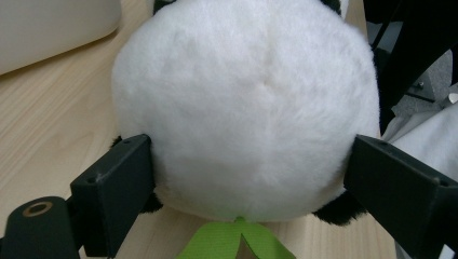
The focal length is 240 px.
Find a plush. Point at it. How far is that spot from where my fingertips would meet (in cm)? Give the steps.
Where the fingertips would meet: pixel (249, 145), depth ~ 11.4 cm
Plush: pixel (245, 83), depth ~ 7.2 cm
Forward = object depth - fingertip depth = 7.2 - 11.4 = -4.2 cm
Right of the fingertips ~ -0.4 cm
Down from the fingertips ~ -2.2 cm
Straight-line distance = sqrt(forward**2 + right**2 + down**2) = sqrt((-4.2)**2 + (-0.4)**2 + (-2.2)**2) = 4.8 cm
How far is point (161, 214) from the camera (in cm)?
15.4
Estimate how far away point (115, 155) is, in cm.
6.8
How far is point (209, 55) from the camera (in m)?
0.07
